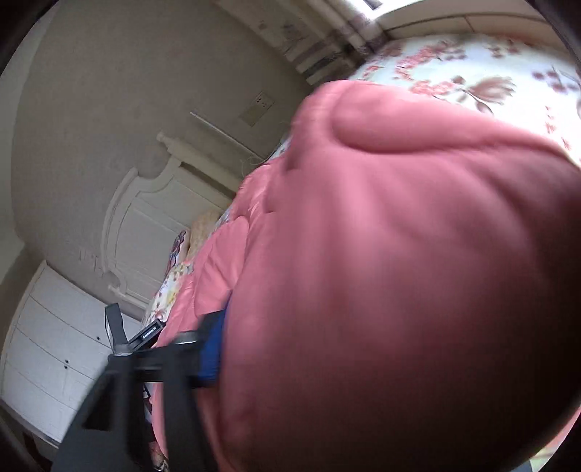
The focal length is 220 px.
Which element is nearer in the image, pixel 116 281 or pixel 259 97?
pixel 259 97

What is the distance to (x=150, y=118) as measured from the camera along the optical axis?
34.08 inches

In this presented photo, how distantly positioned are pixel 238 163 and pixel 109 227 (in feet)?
3.393

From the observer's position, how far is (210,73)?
0.801 metres

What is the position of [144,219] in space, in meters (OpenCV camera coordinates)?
(-0.929, -0.131, 1.186)

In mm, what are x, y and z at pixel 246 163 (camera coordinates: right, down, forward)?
(-243, -405, 1122)

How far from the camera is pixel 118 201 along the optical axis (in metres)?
1.080

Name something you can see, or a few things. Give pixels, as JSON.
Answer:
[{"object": "coat", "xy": [381, 272]}]

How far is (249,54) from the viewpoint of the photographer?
77.2 centimetres

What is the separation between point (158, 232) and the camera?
49.69 inches

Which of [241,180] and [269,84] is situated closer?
[269,84]

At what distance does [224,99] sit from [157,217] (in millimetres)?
795

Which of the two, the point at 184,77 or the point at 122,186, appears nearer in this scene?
the point at 184,77

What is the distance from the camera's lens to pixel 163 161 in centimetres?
102.8

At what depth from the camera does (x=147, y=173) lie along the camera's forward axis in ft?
3.435

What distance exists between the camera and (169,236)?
1.288 meters

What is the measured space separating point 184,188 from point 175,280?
0.717 metres

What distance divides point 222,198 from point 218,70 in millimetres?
694
